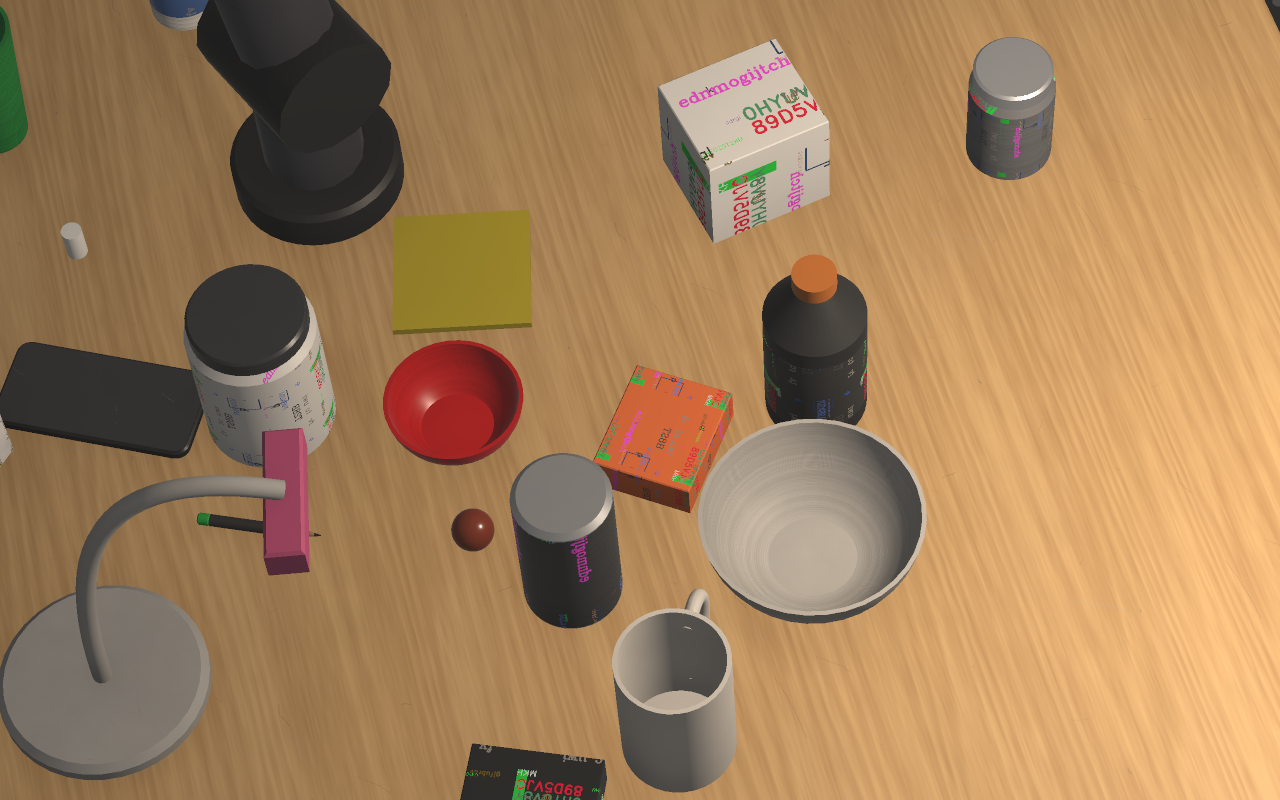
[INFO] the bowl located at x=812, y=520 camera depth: 7.6 feet.
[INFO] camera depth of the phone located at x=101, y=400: 7.9 feet.
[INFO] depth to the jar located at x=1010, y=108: 7.9 feet.
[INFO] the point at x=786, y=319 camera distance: 7.5 feet.
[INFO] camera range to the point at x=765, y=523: 7.6 feet.
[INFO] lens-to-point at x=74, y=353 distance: 8.0 feet.
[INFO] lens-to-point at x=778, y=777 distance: 7.3 feet.
